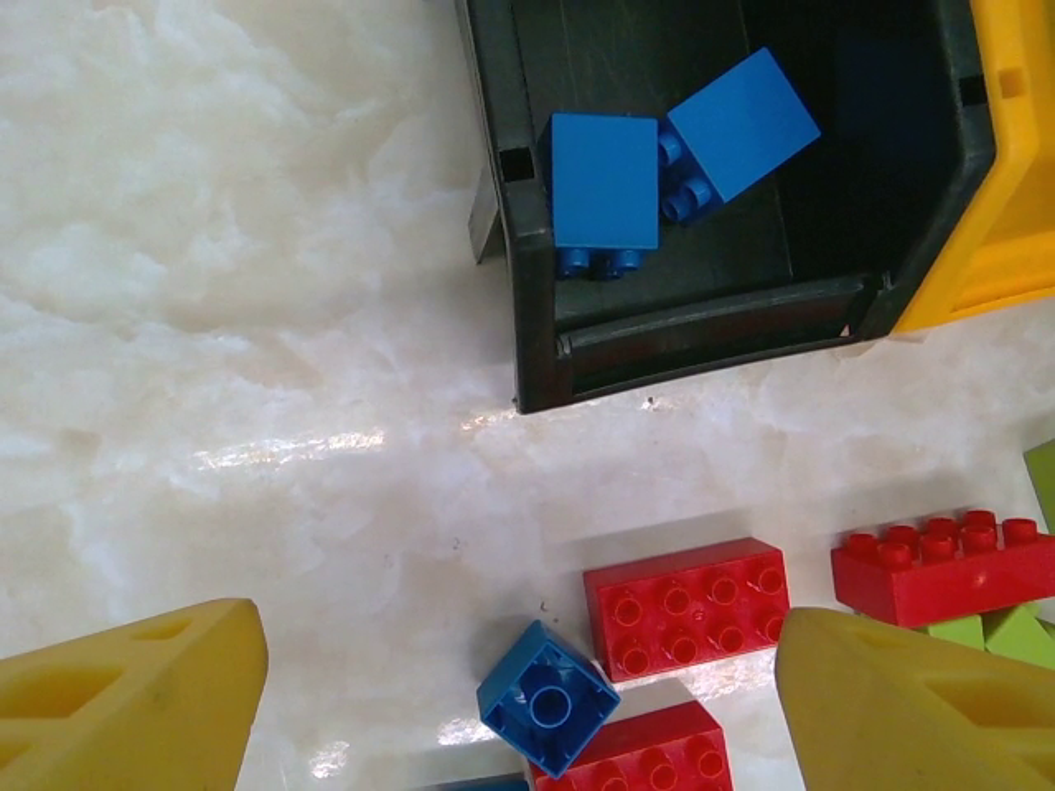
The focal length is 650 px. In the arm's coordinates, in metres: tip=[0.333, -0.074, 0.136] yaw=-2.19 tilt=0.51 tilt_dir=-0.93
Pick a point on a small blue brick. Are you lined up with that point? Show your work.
Small blue brick: pixel (548, 697)
Spot straight below the gripper: (457, 514)
Offset right in the image ≈ 0.028 m
Offset up in the image ≈ -0.057 m
Image right, in the arm's axes = (cos(yaw), sin(yaw)) = (cos(-2.19), sin(-2.19)) = (-0.580, -0.814)
Image up, in the arm's axes = (-sin(yaw), cos(yaw)) = (0.814, -0.580)
Move = offset right × image right + offset up × image up = 0.028 × (-0.580, -0.814) + (-0.057) × (0.814, -0.580) = (-0.063, 0.010) m
Goal = tip + move = (0.333, -0.074) + (-0.063, 0.010) = (0.270, -0.064) m
Length of the move = √((-0.063)² + 0.010²) = 0.064 m
Lined up (within 0.02 m)? 0.064 ≥ 0.02, so no
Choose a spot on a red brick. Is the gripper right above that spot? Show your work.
Red brick: pixel (689, 607)
Spot straight below the gripper: (457, 514)
Offset right in the image ≈ 0.071 m
Offset up in the image ≈ -0.028 m
Image right, in the arm's axes = (cos(yaw), sin(yaw)) = (cos(-2.19), sin(-2.19)) = (-0.580, -0.814)
Image up, in the arm's axes = (-sin(yaw), cos(yaw)) = (0.814, -0.580)
Move = offset right × image right + offset up × image up = 0.071 × (-0.580, -0.814) + (-0.028) × (0.814, -0.580) = (-0.064, -0.042) m
Goal = tip + move = (0.333, -0.074) + (-0.064, -0.042) = (0.269, -0.116) m
Length of the move = √((-0.064)² + (-0.042)²) = 0.077 m
Lined up (within 0.02 m)? 0.077 ≥ 0.02, so no
